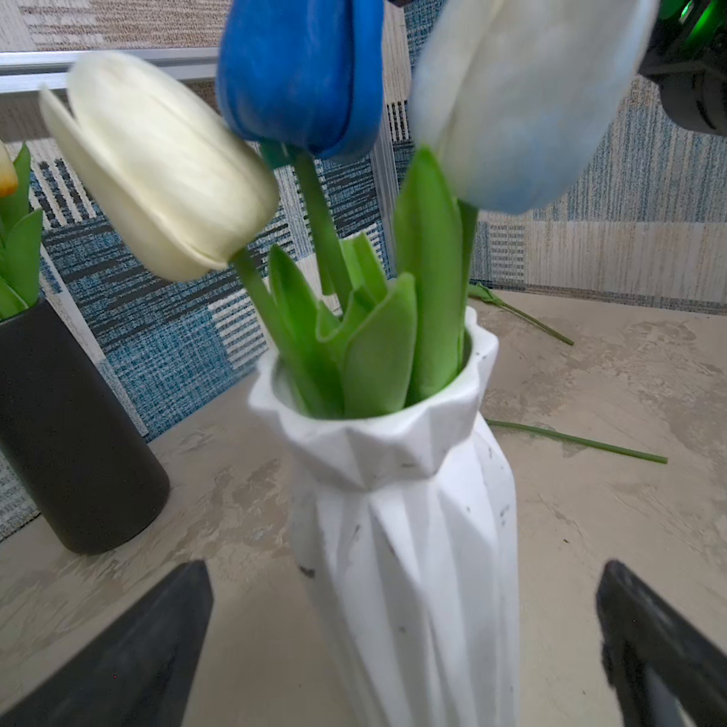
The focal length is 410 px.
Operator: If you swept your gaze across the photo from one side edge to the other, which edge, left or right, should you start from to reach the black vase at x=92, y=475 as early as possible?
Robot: left
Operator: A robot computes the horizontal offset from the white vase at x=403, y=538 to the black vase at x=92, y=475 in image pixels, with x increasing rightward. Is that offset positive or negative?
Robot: negative
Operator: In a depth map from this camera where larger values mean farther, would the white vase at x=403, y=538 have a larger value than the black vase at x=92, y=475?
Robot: no
